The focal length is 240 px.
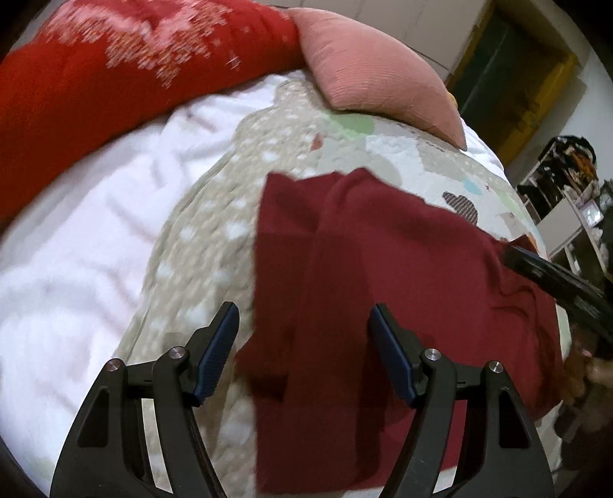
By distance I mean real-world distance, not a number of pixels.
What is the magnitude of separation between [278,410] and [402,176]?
0.293 meters

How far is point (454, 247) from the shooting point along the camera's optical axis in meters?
0.177

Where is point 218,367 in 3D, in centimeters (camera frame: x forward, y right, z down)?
(8.2, -3.4, 4.7)

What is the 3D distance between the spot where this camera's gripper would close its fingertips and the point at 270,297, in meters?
0.020

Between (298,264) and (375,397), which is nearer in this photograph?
(375,397)

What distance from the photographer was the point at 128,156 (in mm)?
181

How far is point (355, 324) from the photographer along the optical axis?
0.123 metres

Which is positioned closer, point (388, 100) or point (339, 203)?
point (339, 203)

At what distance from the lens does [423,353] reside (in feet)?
0.238

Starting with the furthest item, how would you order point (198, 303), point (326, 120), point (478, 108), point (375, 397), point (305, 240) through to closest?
1. point (478, 108)
2. point (326, 120)
3. point (305, 240)
4. point (198, 303)
5. point (375, 397)

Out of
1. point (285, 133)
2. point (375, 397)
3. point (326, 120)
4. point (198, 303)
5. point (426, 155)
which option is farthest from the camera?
point (426, 155)

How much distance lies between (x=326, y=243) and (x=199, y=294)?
0.085 metres

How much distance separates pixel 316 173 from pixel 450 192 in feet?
0.716

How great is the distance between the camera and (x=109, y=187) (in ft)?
0.520

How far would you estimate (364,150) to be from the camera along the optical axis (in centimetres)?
28.8

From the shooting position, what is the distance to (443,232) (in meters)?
0.180

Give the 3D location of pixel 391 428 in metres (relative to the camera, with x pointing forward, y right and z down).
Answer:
(0.095, 0.048, 0.096)

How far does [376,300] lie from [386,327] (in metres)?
0.044

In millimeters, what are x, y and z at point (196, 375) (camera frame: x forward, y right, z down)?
(66, -36, 42)

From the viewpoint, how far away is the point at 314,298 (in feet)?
0.419

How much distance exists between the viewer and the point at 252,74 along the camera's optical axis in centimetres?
32.1

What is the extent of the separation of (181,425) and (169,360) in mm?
29

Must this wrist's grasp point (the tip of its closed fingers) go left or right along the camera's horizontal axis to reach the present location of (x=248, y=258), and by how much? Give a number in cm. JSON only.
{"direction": "left", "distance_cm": 3.7}

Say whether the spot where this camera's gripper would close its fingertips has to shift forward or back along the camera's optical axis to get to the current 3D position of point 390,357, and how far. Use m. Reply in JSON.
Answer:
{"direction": "back", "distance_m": 0.046}

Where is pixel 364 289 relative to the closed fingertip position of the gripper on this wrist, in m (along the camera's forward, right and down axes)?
(0.007, 0.037, -0.011)

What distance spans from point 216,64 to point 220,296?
0.307 metres
